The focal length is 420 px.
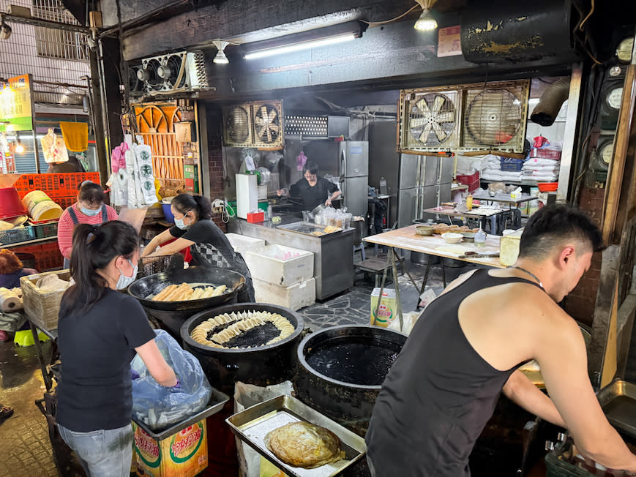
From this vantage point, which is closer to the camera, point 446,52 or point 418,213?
point 446,52

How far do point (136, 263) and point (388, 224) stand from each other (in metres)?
9.51

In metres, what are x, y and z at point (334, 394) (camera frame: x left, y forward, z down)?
(-0.11, 2.77, 1.02)

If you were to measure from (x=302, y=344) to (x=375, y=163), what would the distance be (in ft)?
29.8

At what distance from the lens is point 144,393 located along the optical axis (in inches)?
111

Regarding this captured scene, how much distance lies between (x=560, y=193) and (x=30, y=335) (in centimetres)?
710

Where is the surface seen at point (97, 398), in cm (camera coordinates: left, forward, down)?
(126, 242, 91)

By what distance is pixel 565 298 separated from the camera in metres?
4.90

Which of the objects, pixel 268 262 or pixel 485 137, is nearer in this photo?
pixel 485 137

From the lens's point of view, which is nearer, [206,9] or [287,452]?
[287,452]

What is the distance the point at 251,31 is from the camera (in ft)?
17.6

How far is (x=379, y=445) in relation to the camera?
2058mm

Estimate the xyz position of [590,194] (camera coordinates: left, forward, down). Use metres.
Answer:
(-2.98, 4.62, -0.48)

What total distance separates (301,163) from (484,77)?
21.0ft

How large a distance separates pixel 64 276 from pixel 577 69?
5959 millimetres

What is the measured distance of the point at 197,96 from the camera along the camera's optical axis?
738 centimetres

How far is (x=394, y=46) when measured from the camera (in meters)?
5.22

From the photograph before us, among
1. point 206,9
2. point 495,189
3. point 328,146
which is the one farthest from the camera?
point 495,189

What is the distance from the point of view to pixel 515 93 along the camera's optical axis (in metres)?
4.99

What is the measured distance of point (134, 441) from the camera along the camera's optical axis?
10.3 ft

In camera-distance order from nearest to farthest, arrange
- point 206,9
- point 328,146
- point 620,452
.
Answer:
point 620,452 < point 206,9 < point 328,146

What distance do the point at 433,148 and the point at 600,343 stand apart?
370 cm

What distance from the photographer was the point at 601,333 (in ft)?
8.49
